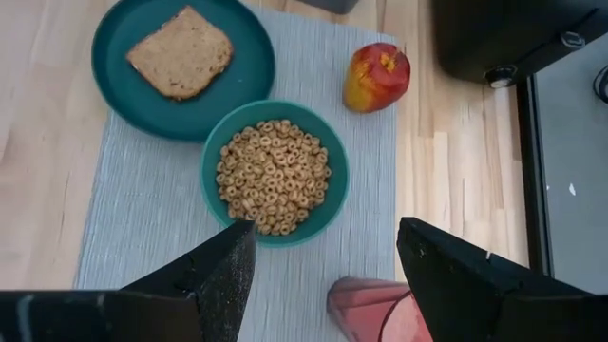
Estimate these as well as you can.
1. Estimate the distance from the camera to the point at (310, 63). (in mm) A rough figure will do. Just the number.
423
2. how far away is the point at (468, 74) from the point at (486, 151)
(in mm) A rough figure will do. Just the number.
118
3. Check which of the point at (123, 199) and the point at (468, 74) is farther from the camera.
point at (468, 74)
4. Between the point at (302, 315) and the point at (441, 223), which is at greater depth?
point at (441, 223)
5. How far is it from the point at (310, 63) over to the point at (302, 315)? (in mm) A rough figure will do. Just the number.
322
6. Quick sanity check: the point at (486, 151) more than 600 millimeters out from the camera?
Nope.
